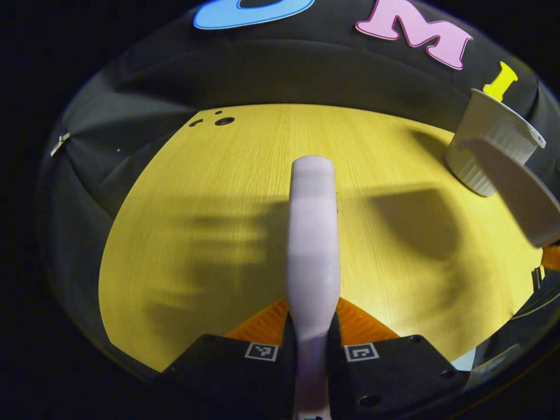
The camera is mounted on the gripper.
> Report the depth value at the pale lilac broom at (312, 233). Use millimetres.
about 115 mm
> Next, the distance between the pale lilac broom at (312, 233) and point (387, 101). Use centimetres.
about 58 cm
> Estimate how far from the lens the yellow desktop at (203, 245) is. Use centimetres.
about 22 cm
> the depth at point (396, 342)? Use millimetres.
about 54 mm
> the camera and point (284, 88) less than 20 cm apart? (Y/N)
N
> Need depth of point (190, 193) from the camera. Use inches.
about 11 in
